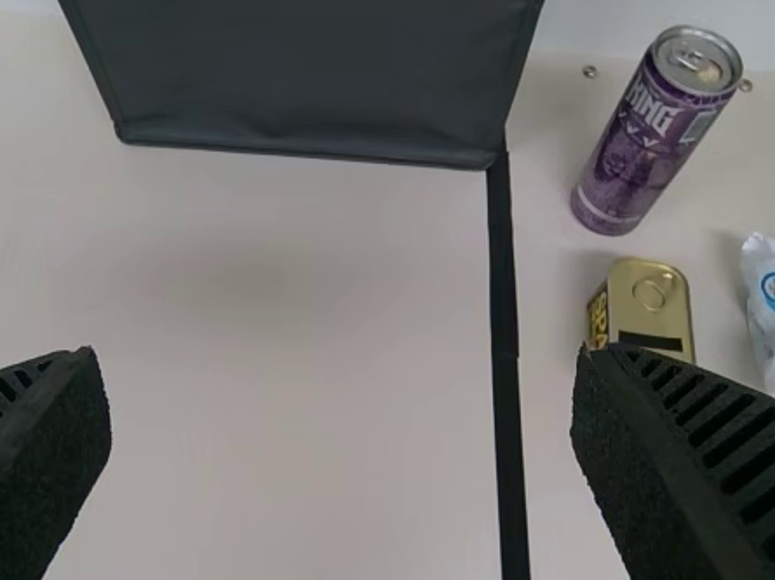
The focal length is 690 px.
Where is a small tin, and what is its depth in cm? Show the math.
Pixel: (641, 303)
Opposite edges: (591, 300), (688, 314)
Size in the image = sqrt((688 - 591)^2 + (314 - 300)^2) = 98 px
Real size: about 6.2 cm
Distance = focal length * real size / size in the image = 690 * 6.2 / 98 = 43.7 cm
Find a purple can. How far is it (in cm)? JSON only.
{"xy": [685, 82], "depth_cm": 39.1}
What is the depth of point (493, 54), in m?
0.445
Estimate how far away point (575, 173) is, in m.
0.548
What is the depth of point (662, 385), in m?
0.102
